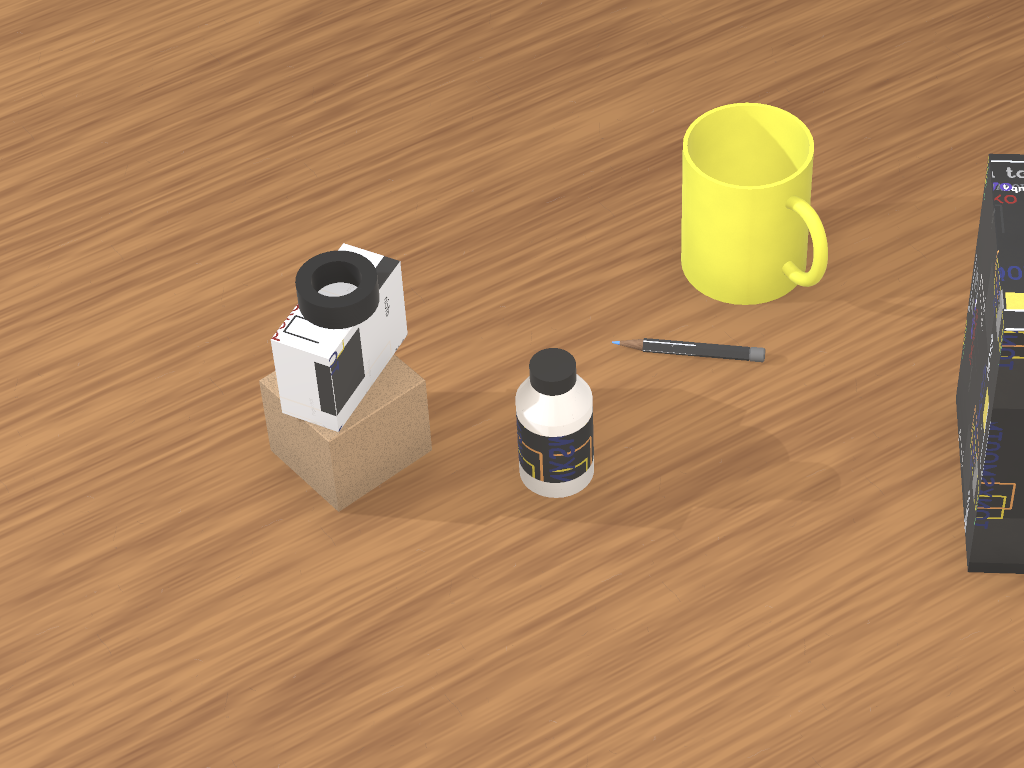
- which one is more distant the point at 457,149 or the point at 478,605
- The point at 457,149 is farther.
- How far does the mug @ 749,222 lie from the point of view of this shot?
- The depth is 1.68m.
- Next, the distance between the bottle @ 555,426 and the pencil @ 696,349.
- Looks like 0.17m.
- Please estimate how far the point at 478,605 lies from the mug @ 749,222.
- I'd say 0.33m.
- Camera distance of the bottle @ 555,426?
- The bottle @ 555,426 sits about 1.57m away.
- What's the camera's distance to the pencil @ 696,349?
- Approximately 1.70m.
